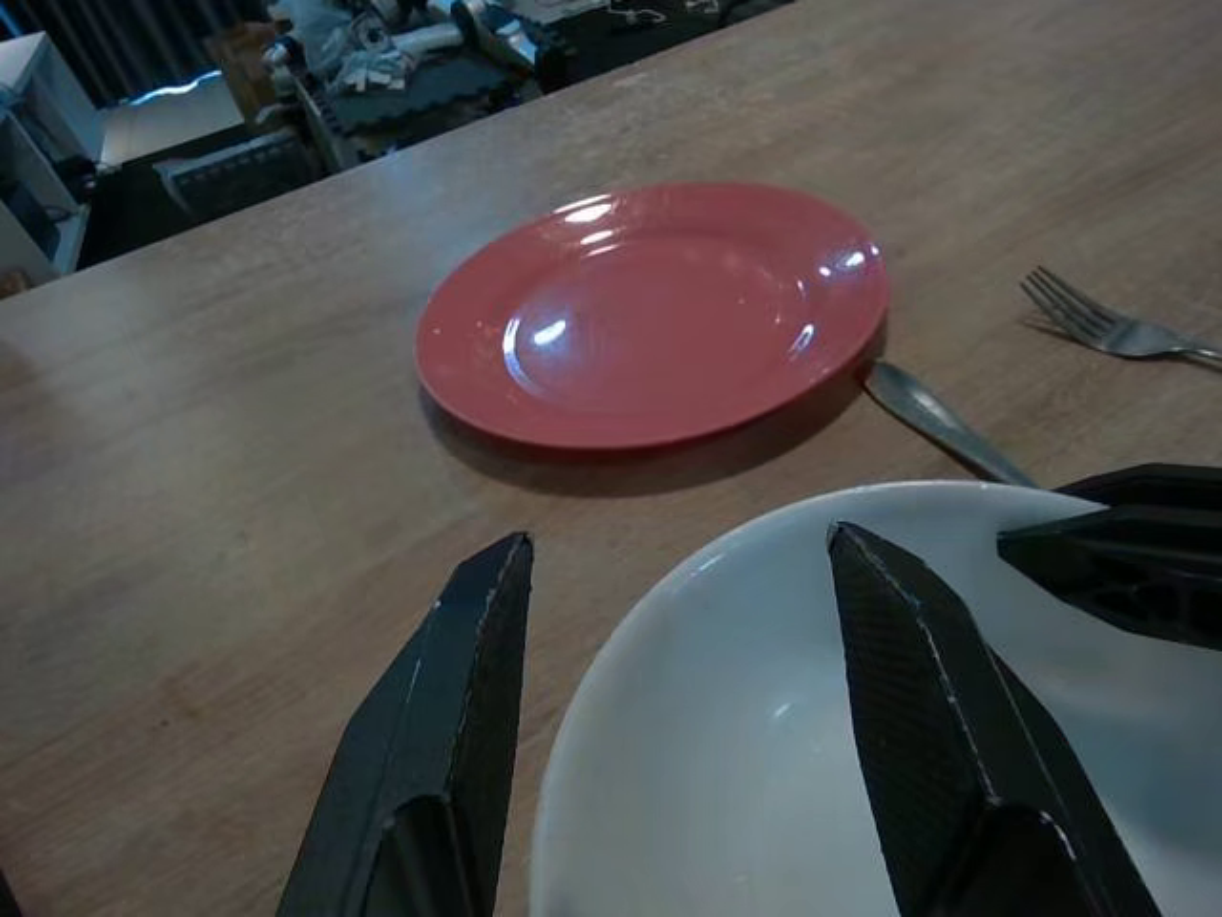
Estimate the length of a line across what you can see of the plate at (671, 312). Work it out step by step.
True size ≈ 19.4 cm
Edges: (417, 358), (884, 274)
Size in the image = √((884 - 417)² + (358 - 274)²) = 474 px
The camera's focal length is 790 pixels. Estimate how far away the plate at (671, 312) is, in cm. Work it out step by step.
Distance = focal length · true size / size in the image = 790 · 19.4 / 474 = 32.3 cm
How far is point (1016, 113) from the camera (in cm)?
44.1
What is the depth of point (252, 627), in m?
0.264
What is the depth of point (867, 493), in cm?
18.1
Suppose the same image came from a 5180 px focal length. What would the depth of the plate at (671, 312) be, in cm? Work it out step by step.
Distance = focal length · true size / size in the image = 5180 · 19.4 / 474 = 212.0 cm
